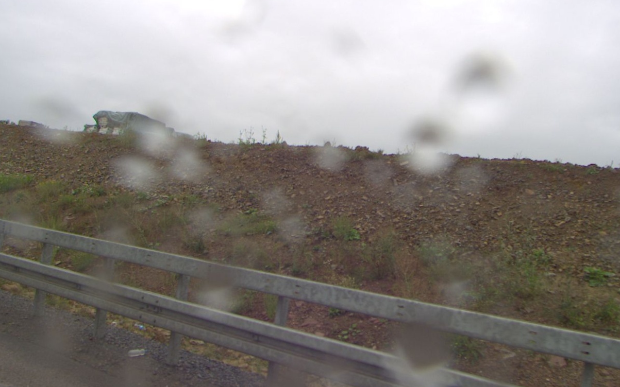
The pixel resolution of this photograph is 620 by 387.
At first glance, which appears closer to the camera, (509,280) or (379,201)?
(509,280)

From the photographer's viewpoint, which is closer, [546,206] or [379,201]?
[546,206]

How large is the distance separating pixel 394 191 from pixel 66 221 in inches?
371

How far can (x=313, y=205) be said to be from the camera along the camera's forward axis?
13.9 m

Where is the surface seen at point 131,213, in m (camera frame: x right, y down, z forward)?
(-5.27, 0.57, 15.09)

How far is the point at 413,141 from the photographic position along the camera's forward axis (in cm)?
1526

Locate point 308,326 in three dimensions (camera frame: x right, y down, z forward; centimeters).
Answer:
(-2, 228, 895)

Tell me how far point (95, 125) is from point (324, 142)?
61.7 ft

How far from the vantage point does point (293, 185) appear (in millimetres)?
15105

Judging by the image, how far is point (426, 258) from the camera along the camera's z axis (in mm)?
10175

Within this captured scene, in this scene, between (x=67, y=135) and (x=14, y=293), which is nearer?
(x=14, y=293)

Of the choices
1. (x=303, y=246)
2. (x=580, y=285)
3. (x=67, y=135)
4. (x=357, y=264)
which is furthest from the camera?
(x=67, y=135)

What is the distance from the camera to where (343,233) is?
11.8m

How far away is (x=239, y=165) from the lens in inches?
677

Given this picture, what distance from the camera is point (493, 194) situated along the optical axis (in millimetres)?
12325

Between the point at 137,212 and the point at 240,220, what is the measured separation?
330cm

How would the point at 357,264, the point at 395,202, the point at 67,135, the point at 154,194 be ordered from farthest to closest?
the point at 67,135
the point at 154,194
the point at 395,202
the point at 357,264

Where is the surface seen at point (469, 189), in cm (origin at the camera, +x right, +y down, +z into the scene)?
(403, -11, 1280)

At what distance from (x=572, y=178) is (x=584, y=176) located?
330 millimetres

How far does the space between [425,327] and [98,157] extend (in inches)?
749

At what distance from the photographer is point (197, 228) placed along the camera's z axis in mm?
13225

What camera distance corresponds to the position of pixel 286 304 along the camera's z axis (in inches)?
188

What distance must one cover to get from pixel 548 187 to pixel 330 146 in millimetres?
6676
